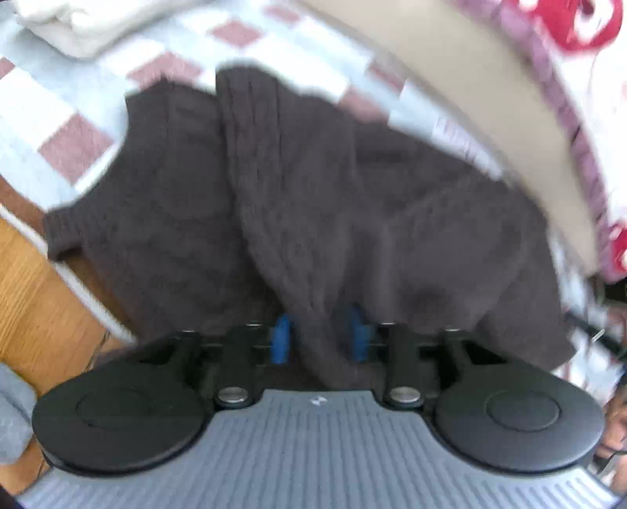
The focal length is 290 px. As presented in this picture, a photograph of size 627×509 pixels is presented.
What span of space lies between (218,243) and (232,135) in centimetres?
9.0

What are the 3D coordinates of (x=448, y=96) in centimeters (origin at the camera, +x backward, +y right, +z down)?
(-45.4, 24.2, -28.7)

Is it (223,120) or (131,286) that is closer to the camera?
(131,286)

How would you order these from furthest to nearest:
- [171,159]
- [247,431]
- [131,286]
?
1. [171,159]
2. [131,286]
3. [247,431]

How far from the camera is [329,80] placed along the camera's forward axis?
34.1 cm

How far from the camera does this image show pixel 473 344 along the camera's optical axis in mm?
84

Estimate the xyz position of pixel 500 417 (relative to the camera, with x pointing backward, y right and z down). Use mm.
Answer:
(-49, 41, 38)

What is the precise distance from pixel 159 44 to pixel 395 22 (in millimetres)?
381

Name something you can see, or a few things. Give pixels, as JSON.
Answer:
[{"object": "checked bedsheet", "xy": [59, 102]}]

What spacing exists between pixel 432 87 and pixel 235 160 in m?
0.435

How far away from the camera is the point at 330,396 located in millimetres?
63

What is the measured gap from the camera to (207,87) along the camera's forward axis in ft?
0.831

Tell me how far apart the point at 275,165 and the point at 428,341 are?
0.177 meters

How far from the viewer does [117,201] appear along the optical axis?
0.172 metres

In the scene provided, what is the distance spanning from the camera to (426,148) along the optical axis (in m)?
0.355

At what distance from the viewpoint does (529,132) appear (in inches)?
16.53

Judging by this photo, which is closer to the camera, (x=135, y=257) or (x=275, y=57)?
(x=135, y=257)

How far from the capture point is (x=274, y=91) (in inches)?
9.68
